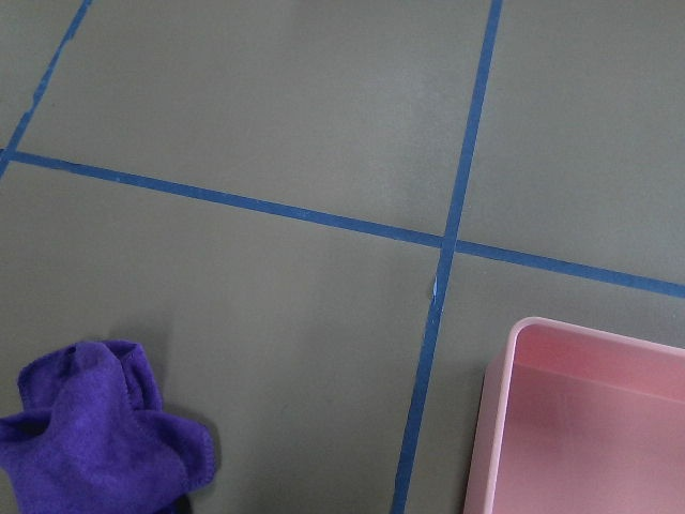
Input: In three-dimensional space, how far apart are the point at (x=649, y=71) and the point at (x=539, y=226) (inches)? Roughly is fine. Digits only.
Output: 7
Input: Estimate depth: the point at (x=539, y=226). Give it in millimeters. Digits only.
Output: 390
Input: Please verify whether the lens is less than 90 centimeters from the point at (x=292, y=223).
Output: yes
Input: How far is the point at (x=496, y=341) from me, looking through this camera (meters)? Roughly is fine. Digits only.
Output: 0.36
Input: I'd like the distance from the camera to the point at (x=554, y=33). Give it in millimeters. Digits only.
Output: 446
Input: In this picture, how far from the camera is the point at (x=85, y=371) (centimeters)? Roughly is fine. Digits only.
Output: 30
